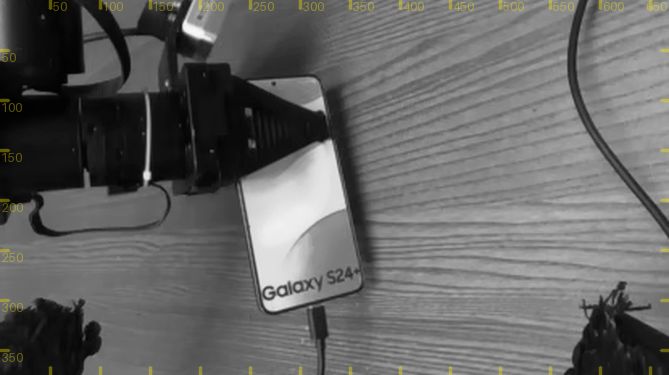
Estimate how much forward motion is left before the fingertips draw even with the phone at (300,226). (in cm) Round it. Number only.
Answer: 23
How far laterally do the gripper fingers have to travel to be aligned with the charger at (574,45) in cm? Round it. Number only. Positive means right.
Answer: 14
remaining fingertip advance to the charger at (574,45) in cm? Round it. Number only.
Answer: 23
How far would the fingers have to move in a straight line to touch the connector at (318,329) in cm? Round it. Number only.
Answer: 30
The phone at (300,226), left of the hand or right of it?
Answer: left
